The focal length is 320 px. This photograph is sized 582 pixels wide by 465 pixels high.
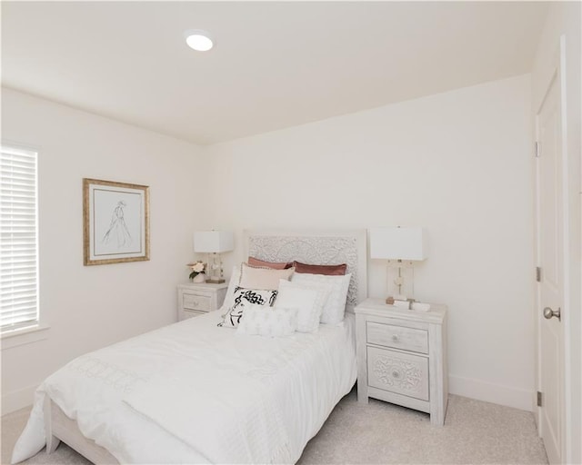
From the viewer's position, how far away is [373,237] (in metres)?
2.67

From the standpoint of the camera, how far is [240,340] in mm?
2299

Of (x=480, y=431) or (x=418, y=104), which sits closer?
(x=480, y=431)

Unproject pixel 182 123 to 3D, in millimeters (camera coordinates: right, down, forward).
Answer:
(-1159, -1159, 3422)

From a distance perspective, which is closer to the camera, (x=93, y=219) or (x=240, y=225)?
(x=93, y=219)

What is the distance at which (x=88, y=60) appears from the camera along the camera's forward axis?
2135 millimetres

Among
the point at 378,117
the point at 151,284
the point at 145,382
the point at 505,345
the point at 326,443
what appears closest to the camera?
the point at 145,382

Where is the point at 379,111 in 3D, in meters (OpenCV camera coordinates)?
(0.84, -1.15, 3.03)

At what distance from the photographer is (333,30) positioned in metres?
1.86

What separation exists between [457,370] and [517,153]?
1.81 meters

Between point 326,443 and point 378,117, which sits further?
point 378,117

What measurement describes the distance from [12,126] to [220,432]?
2854 mm

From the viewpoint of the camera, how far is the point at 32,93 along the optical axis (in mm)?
2639

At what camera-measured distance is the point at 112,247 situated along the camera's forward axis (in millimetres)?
3275

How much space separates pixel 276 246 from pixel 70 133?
2.24m

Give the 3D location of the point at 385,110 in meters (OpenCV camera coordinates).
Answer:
(0.88, -1.15, 3.01)

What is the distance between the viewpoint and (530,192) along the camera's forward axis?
7.90 feet

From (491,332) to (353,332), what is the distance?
3.56 ft

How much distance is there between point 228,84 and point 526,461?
320 cm

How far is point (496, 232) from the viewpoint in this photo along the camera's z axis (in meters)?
2.54

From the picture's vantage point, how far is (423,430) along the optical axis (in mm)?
2213

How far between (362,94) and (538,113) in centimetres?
127

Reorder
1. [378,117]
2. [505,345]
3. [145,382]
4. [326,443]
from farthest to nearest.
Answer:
[378,117] → [505,345] → [326,443] → [145,382]
